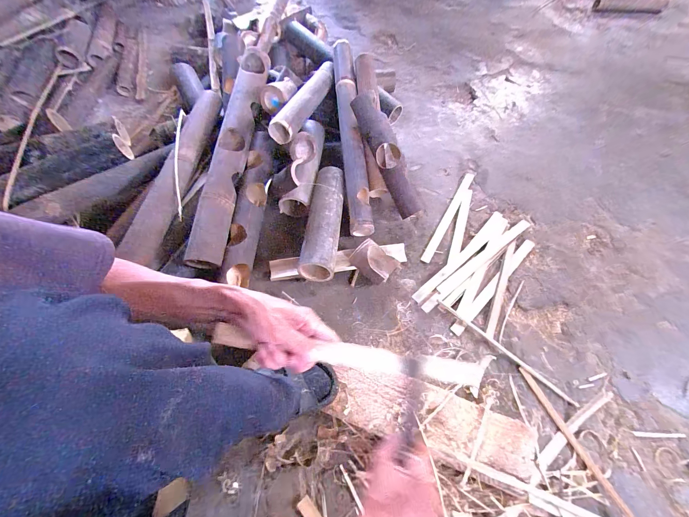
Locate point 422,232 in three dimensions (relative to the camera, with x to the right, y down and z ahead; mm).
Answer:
(210, -70, 780)

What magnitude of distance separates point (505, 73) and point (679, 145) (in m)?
0.593

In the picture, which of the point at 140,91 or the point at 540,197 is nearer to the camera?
the point at 540,197

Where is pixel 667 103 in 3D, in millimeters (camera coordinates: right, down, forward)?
(1105, -529, 991)

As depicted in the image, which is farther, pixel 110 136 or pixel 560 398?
pixel 110 136

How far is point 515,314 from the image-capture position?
689 millimetres

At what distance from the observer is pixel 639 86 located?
3.408 ft

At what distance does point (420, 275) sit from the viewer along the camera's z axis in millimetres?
730

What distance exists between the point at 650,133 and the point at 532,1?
94.1 cm

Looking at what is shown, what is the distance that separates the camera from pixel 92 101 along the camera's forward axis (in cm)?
104.2

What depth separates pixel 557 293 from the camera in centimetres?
70.5

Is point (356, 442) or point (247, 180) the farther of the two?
point (247, 180)

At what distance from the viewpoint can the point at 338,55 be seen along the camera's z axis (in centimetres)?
85.8

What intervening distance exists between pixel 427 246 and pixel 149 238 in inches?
26.27

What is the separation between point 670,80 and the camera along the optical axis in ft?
3.416

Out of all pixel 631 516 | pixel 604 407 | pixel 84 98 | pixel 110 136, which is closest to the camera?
pixel 631 516

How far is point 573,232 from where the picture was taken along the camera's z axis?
0.782m

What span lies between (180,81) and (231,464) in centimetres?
119.5

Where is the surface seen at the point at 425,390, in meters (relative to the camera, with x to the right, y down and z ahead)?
(0.155, 0.254, 0.558)

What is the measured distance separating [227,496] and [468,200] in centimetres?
87.5

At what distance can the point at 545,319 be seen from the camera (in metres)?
0.684

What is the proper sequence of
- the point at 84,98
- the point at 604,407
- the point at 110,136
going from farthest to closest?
1. the point at 84,98
2. the point at 110,136
3. the point at 604,407

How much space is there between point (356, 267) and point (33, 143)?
0.912 meters
